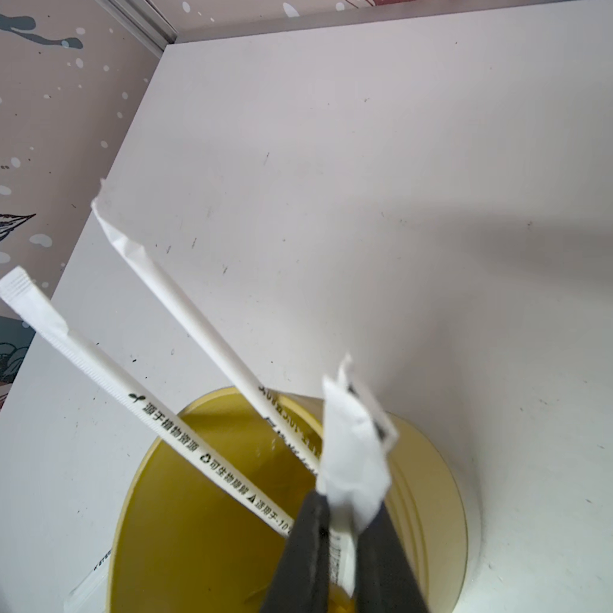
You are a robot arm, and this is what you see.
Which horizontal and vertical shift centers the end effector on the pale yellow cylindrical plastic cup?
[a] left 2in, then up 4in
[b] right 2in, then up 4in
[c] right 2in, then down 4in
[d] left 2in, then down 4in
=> d
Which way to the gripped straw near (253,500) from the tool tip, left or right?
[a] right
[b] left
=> b
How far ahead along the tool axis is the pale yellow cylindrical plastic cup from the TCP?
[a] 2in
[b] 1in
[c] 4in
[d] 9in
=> a
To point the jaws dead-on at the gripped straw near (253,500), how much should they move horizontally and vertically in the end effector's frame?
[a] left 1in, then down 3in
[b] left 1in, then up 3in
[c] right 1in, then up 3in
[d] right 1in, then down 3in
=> a
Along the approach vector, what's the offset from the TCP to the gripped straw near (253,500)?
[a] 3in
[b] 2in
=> b
